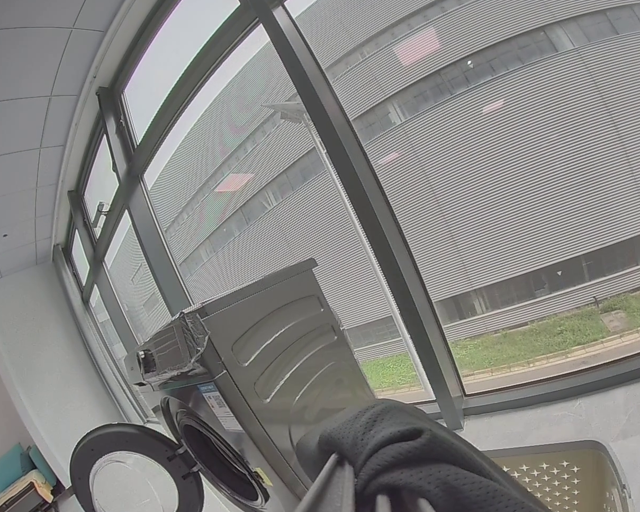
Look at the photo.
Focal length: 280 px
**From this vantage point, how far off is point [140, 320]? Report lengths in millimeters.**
2386

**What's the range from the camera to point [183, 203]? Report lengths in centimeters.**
163.7

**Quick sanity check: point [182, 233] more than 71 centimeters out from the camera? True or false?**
true

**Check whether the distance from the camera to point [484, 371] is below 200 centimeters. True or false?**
true

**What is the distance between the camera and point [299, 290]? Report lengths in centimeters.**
66.5

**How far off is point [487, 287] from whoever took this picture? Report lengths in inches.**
33.5

